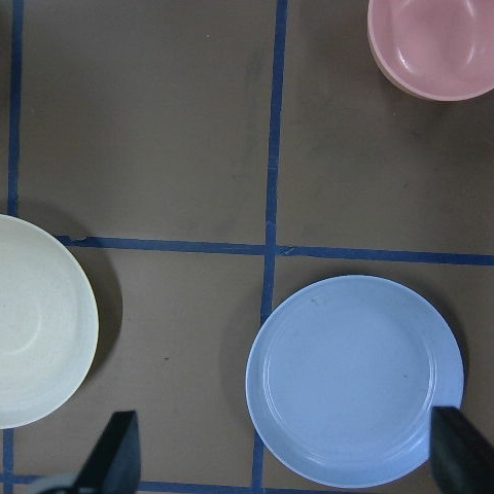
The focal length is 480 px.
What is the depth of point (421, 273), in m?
0.458
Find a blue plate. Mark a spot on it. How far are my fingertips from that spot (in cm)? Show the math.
Where the fingertips would meet: at (281, 419), depth ~ 16.0 cm
Blue plate: at (354, 359), depth ~ 46.1 cm
Ahead = object depth - fingertip depth = 46.1 - 16.0 = 30.1 cm
Right of the fingertips ~ 9.3 cm
Down from the fingertips ~ 5.1 cm
Total distance = sqrt(ahead**2 + right**2 + down**2) = sqrt(30.1**2 + 9.3**2 + 5.1**2) = 31.9 cm
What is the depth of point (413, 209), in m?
0.454
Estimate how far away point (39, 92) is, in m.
0.450
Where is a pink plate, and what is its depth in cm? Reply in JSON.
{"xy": [446, 50], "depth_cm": 43.7}
